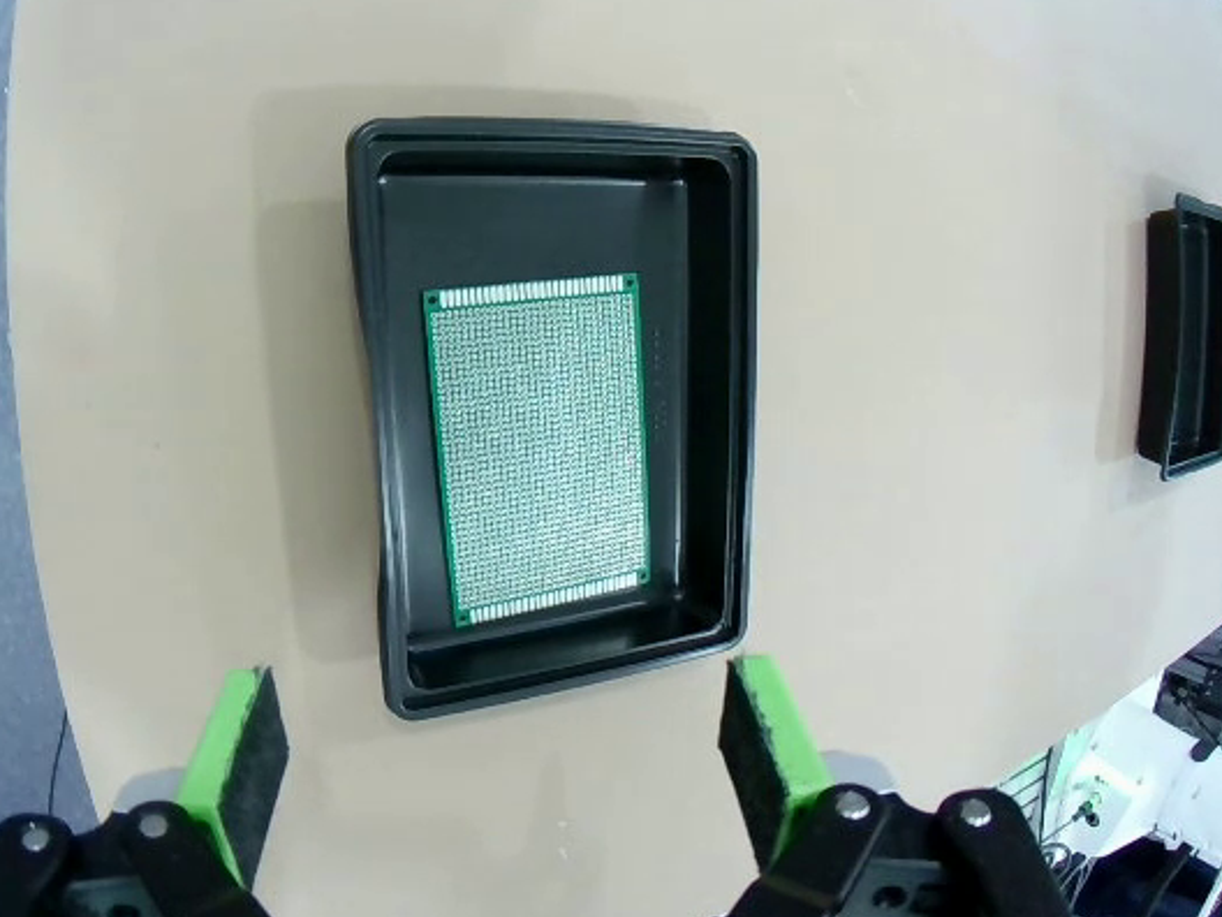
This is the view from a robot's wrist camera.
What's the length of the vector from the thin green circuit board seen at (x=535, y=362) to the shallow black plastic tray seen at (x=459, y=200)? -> 6.1 cm
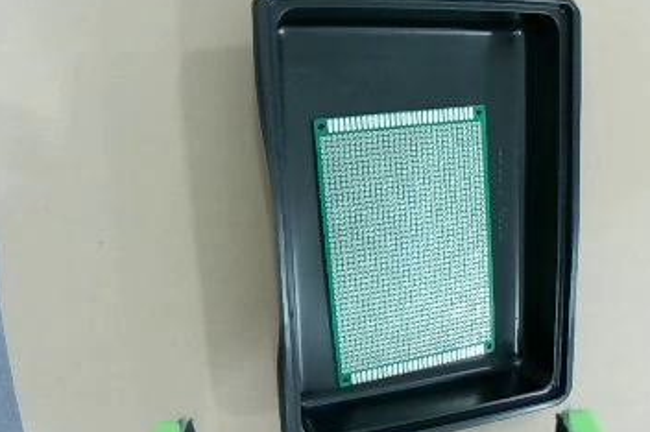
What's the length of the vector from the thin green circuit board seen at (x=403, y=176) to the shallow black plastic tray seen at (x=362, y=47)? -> 5.8 cm
